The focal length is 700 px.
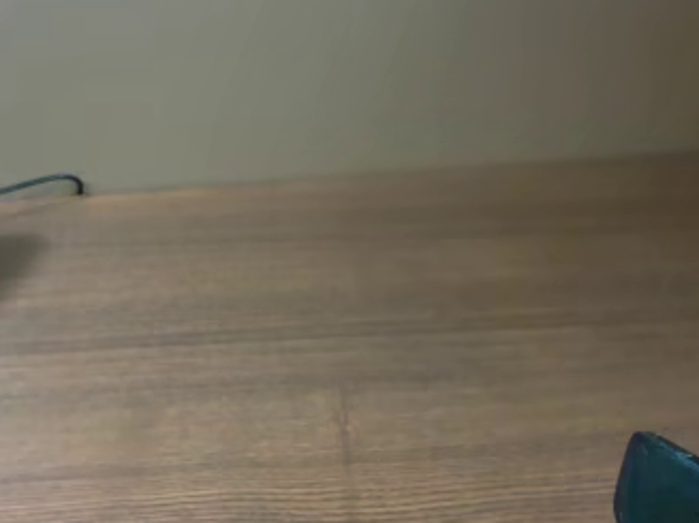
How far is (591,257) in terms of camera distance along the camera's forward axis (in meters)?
0.515

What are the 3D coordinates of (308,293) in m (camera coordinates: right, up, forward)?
(-0.028, -0.021, 0.469)

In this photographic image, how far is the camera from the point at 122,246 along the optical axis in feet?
1.710

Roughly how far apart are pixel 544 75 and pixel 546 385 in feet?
1.083

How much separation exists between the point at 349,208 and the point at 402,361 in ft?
0.663

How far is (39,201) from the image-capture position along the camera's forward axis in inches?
23.15

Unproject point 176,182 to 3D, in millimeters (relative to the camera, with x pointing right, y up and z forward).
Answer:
(-158, 72, 615)

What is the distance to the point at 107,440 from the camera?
0.348 m

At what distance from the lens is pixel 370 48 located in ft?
1.907

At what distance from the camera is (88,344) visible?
41.5 centimetres

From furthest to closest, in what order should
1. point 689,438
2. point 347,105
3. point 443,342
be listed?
point 347,105 → point 443,342 → point 689,438

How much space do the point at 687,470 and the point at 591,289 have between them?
41.1 centimetres

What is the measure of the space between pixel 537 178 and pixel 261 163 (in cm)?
24.7

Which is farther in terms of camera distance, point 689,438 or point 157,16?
point 157,16

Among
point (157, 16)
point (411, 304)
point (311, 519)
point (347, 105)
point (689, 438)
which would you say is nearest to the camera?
point (311, 519)

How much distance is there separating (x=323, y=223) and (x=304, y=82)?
12.8 cm

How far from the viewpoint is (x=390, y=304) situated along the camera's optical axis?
1.509ft

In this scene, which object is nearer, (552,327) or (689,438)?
(689,438)

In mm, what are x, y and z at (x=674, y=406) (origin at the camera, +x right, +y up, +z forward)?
(167, -75, 382)

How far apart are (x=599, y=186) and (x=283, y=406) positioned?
0.376 metres

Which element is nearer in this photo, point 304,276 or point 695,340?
point 695,340

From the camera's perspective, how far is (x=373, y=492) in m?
0.328

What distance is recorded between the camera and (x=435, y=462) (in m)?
0.345
